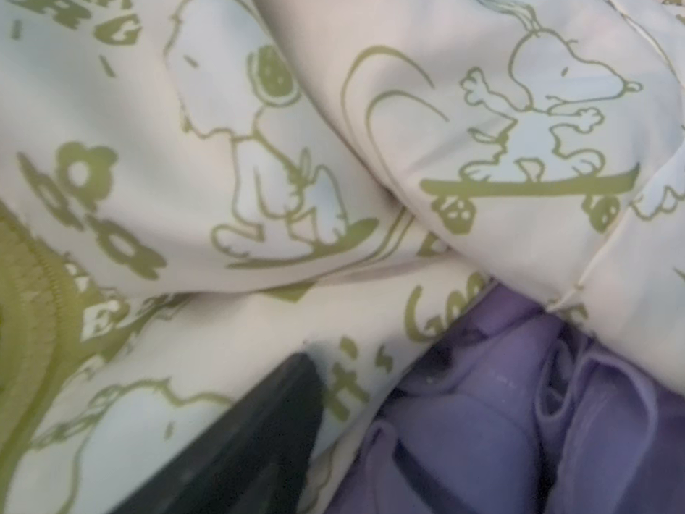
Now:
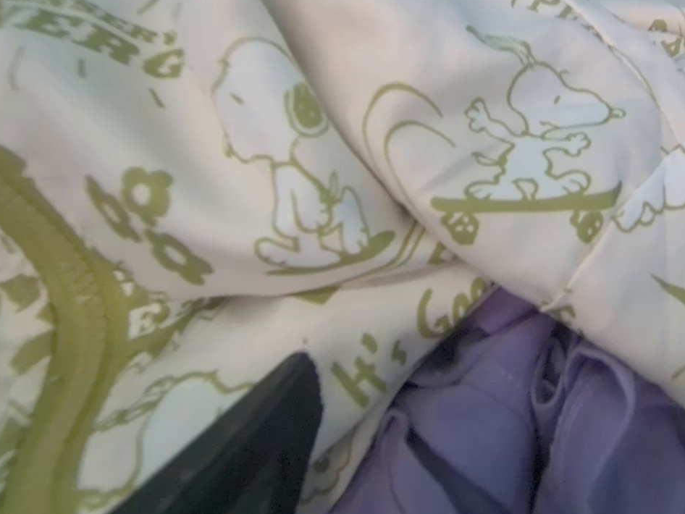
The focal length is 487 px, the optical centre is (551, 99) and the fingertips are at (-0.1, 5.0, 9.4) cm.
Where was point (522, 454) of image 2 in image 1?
[525, 473]
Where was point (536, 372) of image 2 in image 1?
[540, 380]
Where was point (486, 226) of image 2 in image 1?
[485, 212]
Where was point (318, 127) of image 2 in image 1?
[288, 96]
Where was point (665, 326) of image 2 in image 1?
out of view
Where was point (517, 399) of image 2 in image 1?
[519, 410]
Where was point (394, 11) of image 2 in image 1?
out of view
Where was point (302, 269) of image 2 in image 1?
[268, 262]
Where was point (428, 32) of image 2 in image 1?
out of view
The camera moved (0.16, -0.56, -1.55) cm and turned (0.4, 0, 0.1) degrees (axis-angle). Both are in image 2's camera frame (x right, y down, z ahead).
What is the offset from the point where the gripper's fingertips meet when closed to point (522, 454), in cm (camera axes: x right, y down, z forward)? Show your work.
In image 1: (525, 473)
Lens distortion: small, but non-square pixels can throw off triangulation
Depth by eye ~ 11.8 cm
Right of the camera ~ -0.7 cm
Down from the camera ~ 8.1 cm
From the fingertips = (right, down, depth) - fingertips = (-0.7, 8.1, 11.8) - (-0.1, 5.0, 9.4) = (-0.6, 3.1, 2.4) cm
Between the fingers? no
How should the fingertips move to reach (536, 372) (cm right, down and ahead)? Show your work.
In image 1: (540, 380)
Lens distortion: small, but non-square pixels can throw off triangulation
Depth by eye ~ 12.7 cm
Right of the camera ~ -0.4 cm
Down from the camera ~ 6.7 cm
From the fingertips = (right, down, depth) - fingertips = (-0.4, 6.7, 12.7) - (-0.1, 5.0, 9.4) = (-0.3, 1.7, 3.3) cm
Between the fingers? no
